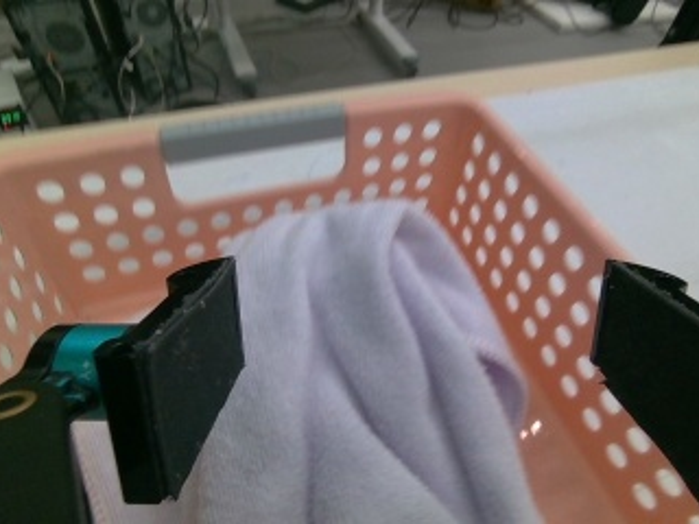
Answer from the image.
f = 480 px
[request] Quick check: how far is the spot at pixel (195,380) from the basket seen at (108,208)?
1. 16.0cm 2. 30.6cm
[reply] 1.
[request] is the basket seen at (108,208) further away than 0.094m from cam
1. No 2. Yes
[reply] 2.
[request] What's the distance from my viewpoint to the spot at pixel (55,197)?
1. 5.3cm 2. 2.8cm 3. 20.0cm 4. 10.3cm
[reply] 3.
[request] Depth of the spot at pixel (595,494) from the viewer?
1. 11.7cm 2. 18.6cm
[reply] 2.
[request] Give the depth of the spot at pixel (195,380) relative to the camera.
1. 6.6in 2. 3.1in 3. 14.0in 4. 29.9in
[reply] 2.
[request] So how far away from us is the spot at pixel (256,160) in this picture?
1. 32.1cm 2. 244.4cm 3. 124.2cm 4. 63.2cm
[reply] 1.
